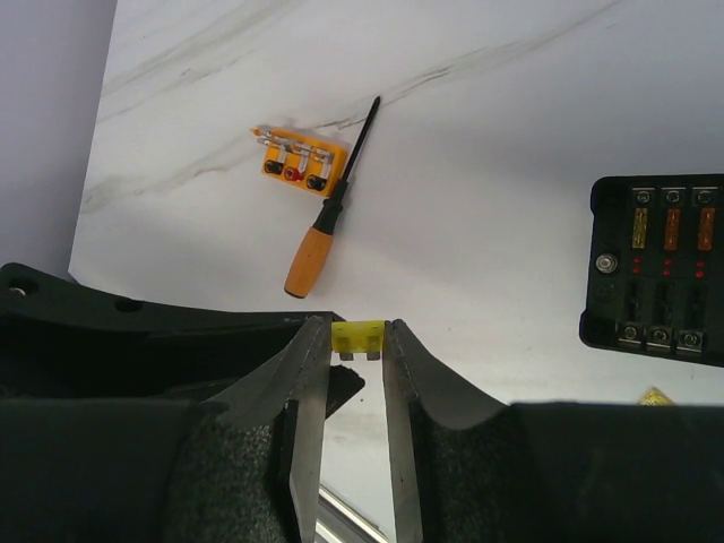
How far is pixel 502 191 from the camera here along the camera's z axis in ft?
0.91

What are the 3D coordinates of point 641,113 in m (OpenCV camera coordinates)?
(0.149, -0.086, 0.236)

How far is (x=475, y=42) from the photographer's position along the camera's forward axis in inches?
11.24

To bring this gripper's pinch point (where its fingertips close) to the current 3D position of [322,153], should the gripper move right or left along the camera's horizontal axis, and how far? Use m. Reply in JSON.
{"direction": "left", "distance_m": 0.027}

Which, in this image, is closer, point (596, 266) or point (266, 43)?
point (596, 266)

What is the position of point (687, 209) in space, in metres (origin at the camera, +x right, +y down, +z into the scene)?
(0.149, -0.030, 0.203)

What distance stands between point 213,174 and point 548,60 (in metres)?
0.31

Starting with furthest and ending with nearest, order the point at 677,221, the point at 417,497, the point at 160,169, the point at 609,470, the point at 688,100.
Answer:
the point at 160,169
the point at 688,100
the point at 677,221
the point at 417,497
the point at 609,470

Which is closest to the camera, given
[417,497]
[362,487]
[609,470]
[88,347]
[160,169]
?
[609,470]

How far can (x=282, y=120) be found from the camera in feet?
1.24

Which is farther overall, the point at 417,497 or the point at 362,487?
the point at 362,487

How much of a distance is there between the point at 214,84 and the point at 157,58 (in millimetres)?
109

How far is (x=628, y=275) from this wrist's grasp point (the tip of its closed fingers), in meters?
0.15

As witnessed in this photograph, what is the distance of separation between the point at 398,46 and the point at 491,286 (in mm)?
183

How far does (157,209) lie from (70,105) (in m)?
0.22

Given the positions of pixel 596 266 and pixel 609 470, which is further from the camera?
pixel 596 266

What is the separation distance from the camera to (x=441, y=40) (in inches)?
11.74

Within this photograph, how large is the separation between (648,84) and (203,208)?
37.3cm

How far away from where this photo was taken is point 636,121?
23.8cm

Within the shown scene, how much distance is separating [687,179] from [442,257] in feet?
0.46

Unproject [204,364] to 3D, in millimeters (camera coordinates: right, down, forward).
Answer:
(-59, 33, 161)

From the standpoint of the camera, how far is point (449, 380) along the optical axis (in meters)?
0.09

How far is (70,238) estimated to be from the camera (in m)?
0.62

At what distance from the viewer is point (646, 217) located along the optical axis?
21.1cm

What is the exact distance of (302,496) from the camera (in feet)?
0.23

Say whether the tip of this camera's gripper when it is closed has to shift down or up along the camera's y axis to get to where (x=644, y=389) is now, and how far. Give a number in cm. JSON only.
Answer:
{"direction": "down", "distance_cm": 4.4}

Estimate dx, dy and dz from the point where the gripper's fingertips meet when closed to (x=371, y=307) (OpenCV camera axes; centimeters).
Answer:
(1.0, 0.6, 18.2)
